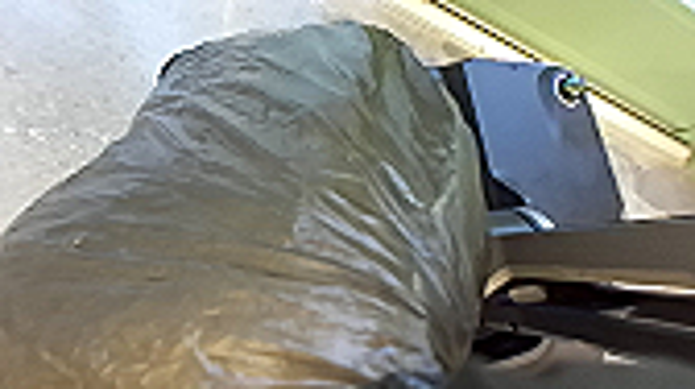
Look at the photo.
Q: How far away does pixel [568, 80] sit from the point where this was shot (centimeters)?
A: 60.8 centimeters
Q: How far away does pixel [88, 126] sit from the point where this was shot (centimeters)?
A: 65.4 centimeters
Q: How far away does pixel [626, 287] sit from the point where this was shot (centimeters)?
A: 17.3 centimeters
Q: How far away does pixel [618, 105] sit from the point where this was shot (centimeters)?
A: 113.9 centimeters
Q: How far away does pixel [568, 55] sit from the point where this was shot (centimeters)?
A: 101.4 centimeters
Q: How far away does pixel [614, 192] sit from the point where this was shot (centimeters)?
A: 59.8 centimeters
